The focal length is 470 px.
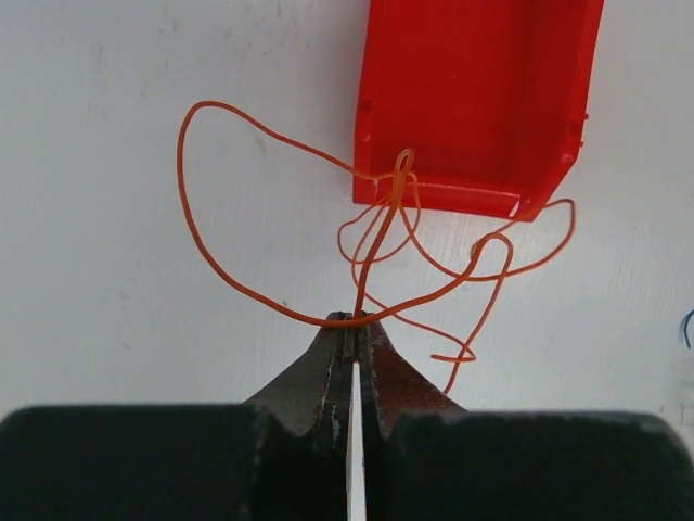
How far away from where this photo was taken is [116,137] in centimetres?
34.0

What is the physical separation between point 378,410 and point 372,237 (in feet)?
0.890

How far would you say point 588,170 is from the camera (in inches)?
12.66

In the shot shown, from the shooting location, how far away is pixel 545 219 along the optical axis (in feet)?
1.083

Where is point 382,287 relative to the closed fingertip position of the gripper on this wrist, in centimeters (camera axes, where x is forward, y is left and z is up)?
(19.8, -2.2, 0.0)

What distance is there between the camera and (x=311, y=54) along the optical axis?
320 mm

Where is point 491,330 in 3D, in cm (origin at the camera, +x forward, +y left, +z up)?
(34.8, -10.8, -5.2)

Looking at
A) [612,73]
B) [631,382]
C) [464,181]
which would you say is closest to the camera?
[464,181]

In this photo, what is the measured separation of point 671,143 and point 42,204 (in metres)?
0.452

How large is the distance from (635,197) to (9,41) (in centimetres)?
45.1

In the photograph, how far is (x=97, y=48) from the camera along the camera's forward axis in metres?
0.329

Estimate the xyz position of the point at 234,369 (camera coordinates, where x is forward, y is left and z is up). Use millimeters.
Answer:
(368, 87, -85)

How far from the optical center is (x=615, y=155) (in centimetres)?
31.8

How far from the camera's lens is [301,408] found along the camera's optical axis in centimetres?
7.4

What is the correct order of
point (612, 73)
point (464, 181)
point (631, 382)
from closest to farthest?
1. point (464, 181)
2. point (612, 73)
3. point (631, 382)

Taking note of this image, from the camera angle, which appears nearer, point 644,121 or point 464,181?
point 464,181

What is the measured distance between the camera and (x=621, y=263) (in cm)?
33.2

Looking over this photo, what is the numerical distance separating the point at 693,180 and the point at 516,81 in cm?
14.4

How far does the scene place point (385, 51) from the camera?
1.029 ft

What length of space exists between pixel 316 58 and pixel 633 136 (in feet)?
0.736

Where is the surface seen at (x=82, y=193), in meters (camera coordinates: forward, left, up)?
(0.350, 0.193, 0.049)

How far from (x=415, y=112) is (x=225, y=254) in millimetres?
170

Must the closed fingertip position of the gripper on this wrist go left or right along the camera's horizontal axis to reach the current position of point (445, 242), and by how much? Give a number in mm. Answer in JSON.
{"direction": "right", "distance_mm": 67}

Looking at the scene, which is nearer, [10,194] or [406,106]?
[406,106]

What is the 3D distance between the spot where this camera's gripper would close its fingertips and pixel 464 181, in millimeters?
169

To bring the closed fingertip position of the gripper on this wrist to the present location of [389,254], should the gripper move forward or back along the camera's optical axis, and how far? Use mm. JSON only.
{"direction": "forward", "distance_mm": 193}
